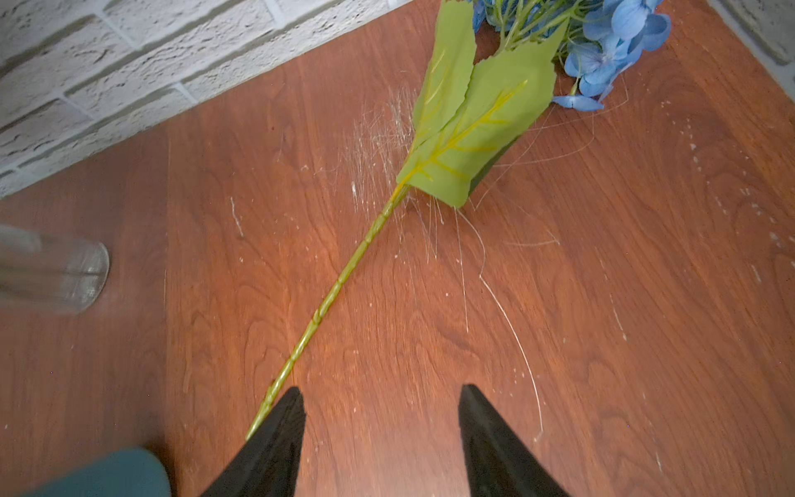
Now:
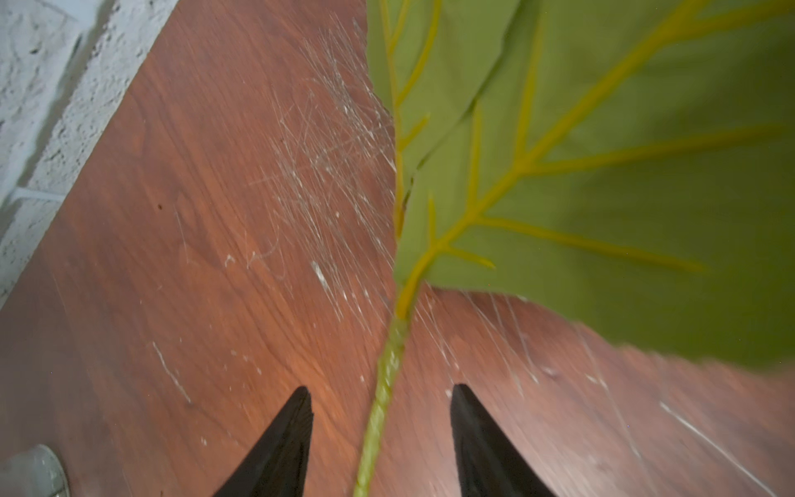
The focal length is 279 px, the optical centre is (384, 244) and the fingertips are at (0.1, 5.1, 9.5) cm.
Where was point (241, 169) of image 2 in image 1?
[331, 127]
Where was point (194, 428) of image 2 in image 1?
[238, 251]
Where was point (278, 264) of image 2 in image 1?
[333, 177]
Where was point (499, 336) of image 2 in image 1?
[427, 236]
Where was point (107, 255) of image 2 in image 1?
[220, 141]
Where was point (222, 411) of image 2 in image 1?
[263, 244]
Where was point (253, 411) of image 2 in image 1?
[284, 247]
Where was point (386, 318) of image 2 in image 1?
[379, 216]
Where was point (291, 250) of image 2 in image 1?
[343, 173]
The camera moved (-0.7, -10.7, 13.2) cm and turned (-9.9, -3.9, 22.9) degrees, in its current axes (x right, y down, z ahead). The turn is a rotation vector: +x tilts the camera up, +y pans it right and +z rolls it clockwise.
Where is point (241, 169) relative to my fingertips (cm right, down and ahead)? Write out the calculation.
Same point in image 1: (331, 127)
Lens distortion: small, but non-square pixels can throw off triangulation
Estimated depth ~ 17.1 cm
Right of the camera ~ -8.8 cm
Down from the camera ~ -4.3 cm
From the fingertips = (right, down, depth) - fingertips = (-8.8, -4.3, 17.1) - (0.1, 5.1, 9.5) = (-8.9, -9.4, 7.6) cm
Between the fingers? no
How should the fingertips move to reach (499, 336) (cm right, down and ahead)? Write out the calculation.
Same point in image 1: (427, 236)
Lens distortion: small
Corrected for the turn = (427, 236) rotated by (9.9, 3.9, -22.9) degrees = (431, 167)
Parallax in y = 167 - 336 = -169 px
Pixels from centre = 167 - 244 = -77 px
Depth = (focal length * move down - pixels from centre * move ahead) / parallax = (279 * (-10.7) - (-77) * 13.2) / (-169) = (-2985.3 - (-1016.4)) / (-169) = -1968.9 / (-169) = 11.7 cm
Right of the camera ~ 4.9 cm
Down from the camera ~ 3.6 cm
From the fingertips = (right, down, depth) - fingertips = (4.9, 3.6, 11.7) - (0.1, 5.1, 9.5) = (4.8, -1.5, 2.2) cm
Between the fingers? no
